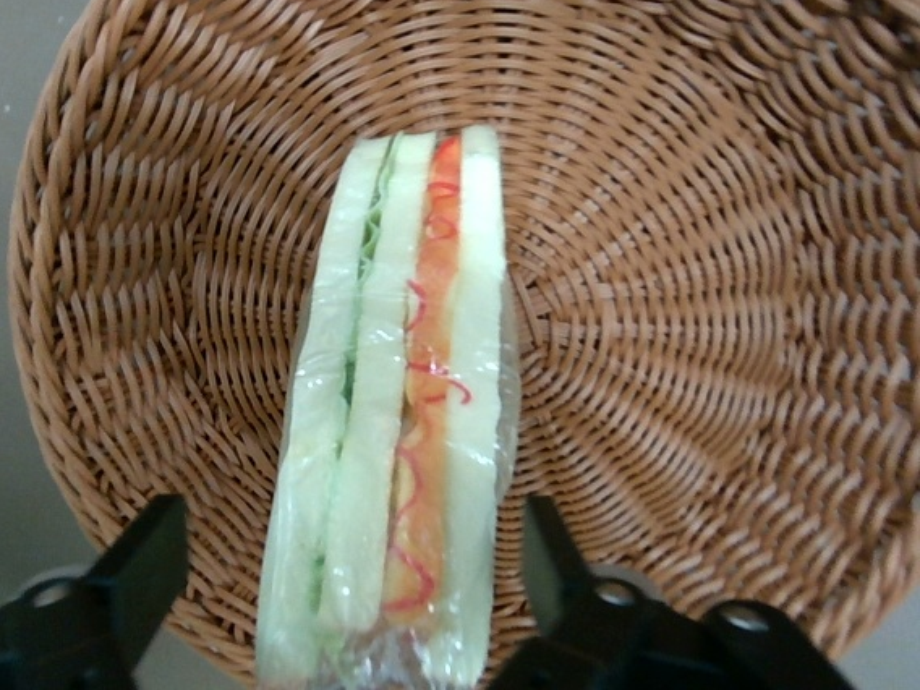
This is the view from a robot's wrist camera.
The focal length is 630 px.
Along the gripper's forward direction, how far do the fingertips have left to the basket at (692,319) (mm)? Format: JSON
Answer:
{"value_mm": 58}
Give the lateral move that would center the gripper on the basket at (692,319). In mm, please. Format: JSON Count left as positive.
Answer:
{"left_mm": -111}
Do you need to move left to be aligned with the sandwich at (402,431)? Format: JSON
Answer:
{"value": false}
